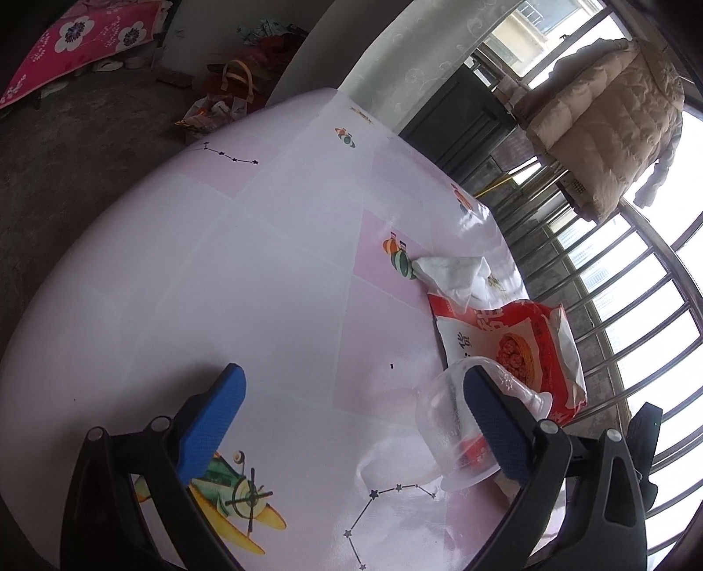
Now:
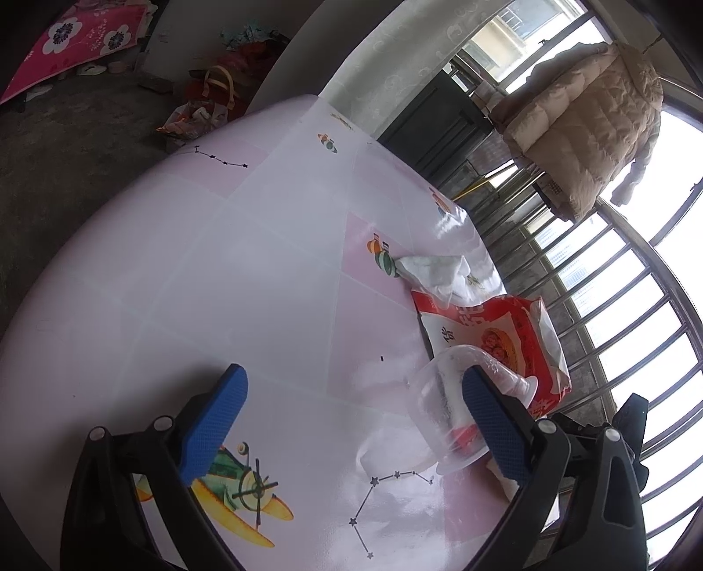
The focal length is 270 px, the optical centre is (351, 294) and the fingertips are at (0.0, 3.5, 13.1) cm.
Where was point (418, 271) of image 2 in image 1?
[435, 273]
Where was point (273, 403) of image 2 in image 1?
[272, 412]
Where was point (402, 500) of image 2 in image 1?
[402, 513]
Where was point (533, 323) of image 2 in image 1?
[552, 332]
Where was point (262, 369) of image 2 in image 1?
[263, 375]
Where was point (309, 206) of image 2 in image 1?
[322, 204]
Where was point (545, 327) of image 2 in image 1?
[564, 337]
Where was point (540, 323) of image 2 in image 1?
[559, 332]
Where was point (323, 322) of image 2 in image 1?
[331, 327]
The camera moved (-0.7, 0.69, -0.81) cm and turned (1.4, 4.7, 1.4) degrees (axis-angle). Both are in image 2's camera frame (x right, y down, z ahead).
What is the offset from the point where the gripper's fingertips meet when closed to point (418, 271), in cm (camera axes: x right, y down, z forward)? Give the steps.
In image 1: (435, 273)
Lens distortion: small
With the camera's turn undone = (435, 273) rotated by (-1.4, -4.7, -1.4) degrees = (411, 278)
Parallax in x = 411 − 418 = -7 px, too small to triangulate
Depth by eye ≈ 26.0 cm
Right of the camera ≈ 6.6 cm
Down from the camera ≈ -2.3 cm
From the fingertips = (right, down, depth) − fingertips = (6.6, -2.3, 26.0) − (0.0, 3.5, 13.1) = (6.6, -5.8, 12.9) cm
Between the fingers? no
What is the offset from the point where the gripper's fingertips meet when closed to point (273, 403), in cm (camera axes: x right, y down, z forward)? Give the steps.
In image 1: (272, 412)
Lens distortion: large, but it mostly cancels out here
With the camera's turn undone = (272, 412) rotated by (-1.4, -4.7, -1.4) degrees = (249, 426)
Parallax in x = 249 − 273 = -24 px
Pixels from centre = 249 − 351 = -102 px
Depth = (focal length × move right − pixels from centre × move ahead) / parallax = (270 × (-0.7) − (-102) × (-0.81)) / (-24) = (-189 − 82.62) / (-24) = -271.62 / (-24) = 11.3 cm
Right of the camera ≈ -3.6 cm
Down from the camera ≈ 5.0 cm
From the fingertips = (right, down, depth) − fingertips = (-3.6, 5.0, 11.3) − (0.0, 3.5, 13.1) = (-3.6, 1.5, -1.8) cm
Between the fingers? maybe
